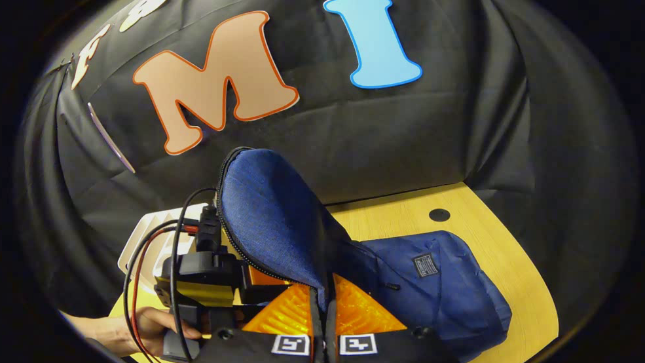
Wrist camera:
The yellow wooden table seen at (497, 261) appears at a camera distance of 31.0 cm.
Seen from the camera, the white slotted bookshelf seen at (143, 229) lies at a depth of 47.0 cm.
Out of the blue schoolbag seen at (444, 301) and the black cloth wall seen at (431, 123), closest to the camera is the blue schoolbag.
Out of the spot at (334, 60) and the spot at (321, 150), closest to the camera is the spot at (334, 60).
